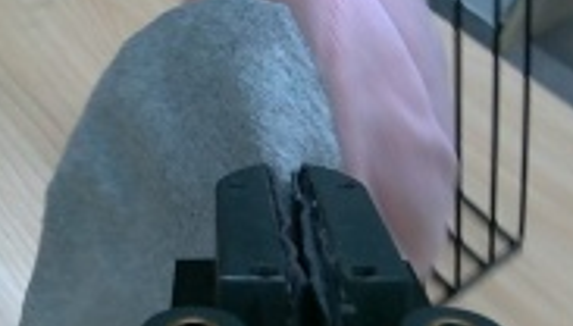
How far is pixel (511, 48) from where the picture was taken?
~1.624 metres

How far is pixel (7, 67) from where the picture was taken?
~0.445 metres

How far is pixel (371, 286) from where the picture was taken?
~0.076 metres

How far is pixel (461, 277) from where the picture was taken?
~0.405 metres

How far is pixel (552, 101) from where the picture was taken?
~0.544 metres

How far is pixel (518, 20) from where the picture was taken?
~1.564 metres

